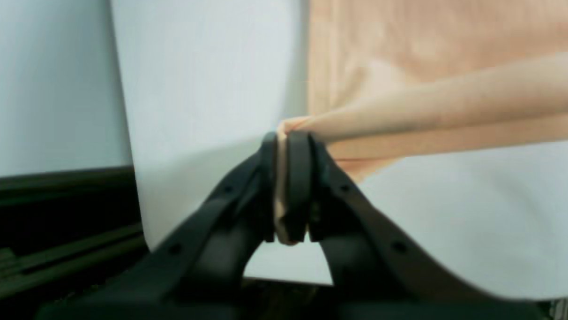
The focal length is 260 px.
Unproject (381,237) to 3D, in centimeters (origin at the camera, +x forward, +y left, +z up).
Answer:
(6.4, -2.5, -2.0)

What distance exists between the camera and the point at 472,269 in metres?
0.160

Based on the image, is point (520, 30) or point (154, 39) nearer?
point (520, 30)

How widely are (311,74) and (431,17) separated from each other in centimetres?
8.7

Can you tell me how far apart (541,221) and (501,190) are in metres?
0.026

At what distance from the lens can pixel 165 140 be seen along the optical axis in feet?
1.016

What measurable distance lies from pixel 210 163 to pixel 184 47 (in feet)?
0.423

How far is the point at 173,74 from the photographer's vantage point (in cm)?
29.3

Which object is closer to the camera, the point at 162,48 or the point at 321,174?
the point at 321,174

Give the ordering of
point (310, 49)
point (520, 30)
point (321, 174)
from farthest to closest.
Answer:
1. point (310, 49)
2. point (520, 30)
3. point (321, 174)

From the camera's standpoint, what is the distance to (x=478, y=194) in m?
0.156

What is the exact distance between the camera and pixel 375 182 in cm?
18.9

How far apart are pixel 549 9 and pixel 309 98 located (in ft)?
0.481

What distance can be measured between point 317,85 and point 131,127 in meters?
0.273

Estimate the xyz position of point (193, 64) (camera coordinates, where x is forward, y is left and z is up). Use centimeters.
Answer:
(27.5, 9.6, 10.2)

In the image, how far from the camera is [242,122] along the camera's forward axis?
0.246 metres

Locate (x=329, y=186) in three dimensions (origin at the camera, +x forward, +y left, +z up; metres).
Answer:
(0.085, -0.015, -0.009)

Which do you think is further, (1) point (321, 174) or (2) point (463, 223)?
(2) point (463, 223)

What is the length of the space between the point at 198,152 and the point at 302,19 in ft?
0.553

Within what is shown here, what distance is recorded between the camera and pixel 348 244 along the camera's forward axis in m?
0.077

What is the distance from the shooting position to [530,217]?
14.4 centimetres

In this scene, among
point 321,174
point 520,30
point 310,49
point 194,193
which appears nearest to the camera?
point 321,174

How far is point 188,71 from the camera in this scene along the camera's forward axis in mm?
280
